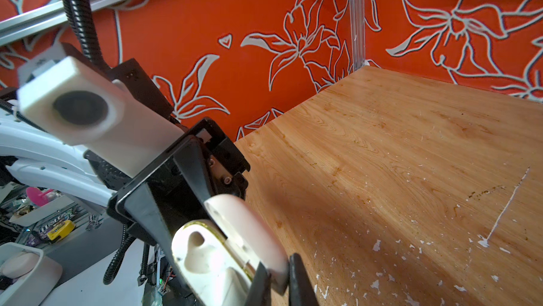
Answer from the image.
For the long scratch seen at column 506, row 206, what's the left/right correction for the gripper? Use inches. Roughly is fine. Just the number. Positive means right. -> 14
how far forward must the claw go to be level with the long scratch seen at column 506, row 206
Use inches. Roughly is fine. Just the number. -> 7
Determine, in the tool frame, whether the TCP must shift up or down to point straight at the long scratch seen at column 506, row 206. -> down
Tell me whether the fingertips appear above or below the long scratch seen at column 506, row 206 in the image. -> below
